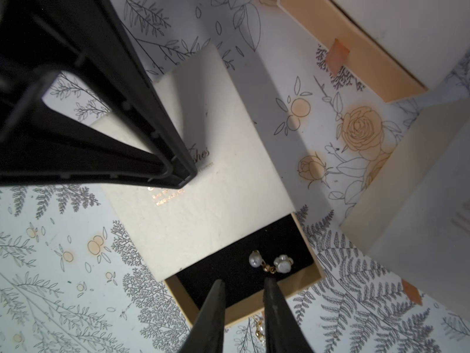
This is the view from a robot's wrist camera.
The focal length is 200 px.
What advance is still needed to bring the fingertips level with the pinched earring at (283,261)? (in cm) -> 2.7
What left-right shift would put the TCP in line with the pinched earring at (283,261)? (in cm) Positive means right. -> +2.5
